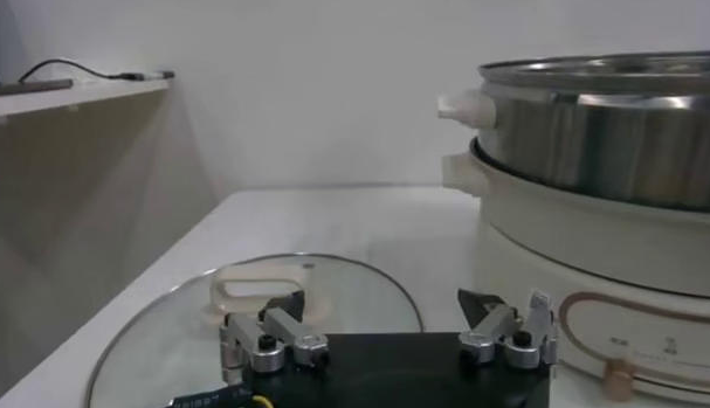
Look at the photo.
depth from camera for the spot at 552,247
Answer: 27.5 centimeters.
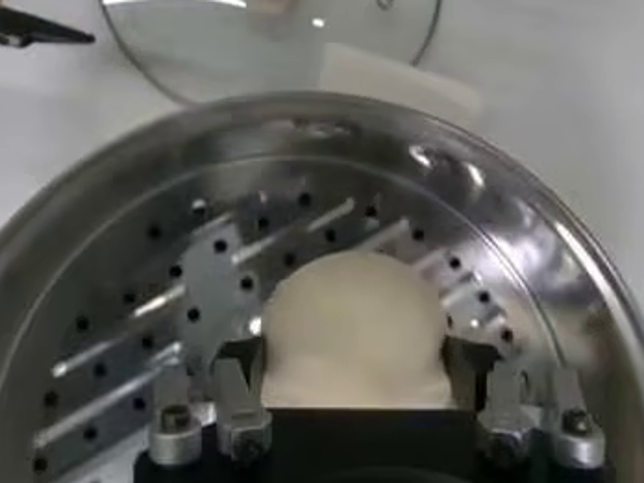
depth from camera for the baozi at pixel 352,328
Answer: 22.2 centimeters.
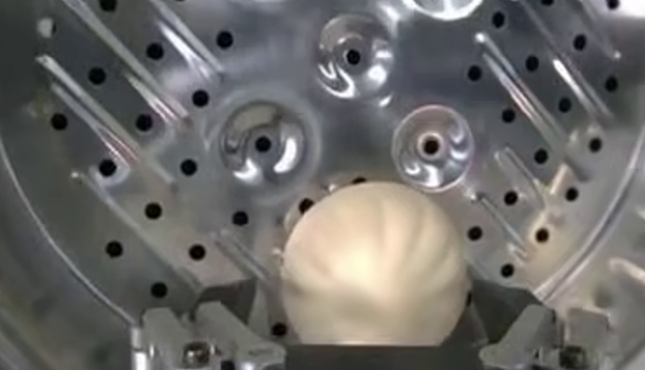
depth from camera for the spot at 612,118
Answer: 25.4 centimeters.
